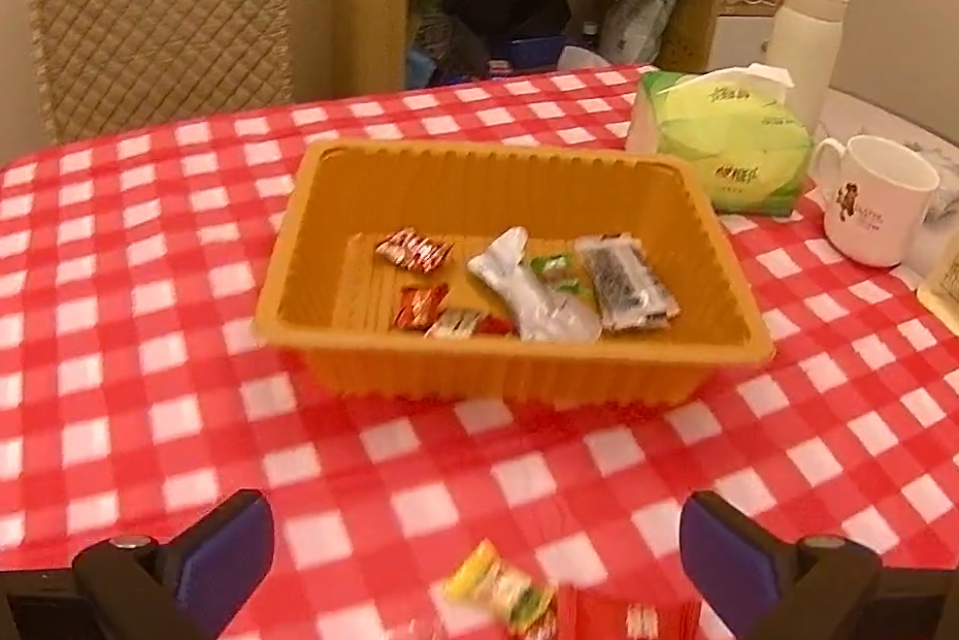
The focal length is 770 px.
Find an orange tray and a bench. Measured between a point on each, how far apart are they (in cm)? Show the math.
Orange tray: at (331, 238), depth ≈ 50.3 cm
Bench: at (86, 322), depth ≈ 45.8 cm
Offset in the image plane ≈ 16.9 cm
Depth offset = 50.3 - 45.8 = 4.5 cm
Distance = √(offset in the image plane² + depth offset²) = √(16.9² + 4.5²) = 17.5 cm
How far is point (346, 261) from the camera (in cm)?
52.5
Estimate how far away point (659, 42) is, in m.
1.386
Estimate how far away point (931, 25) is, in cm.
114.2
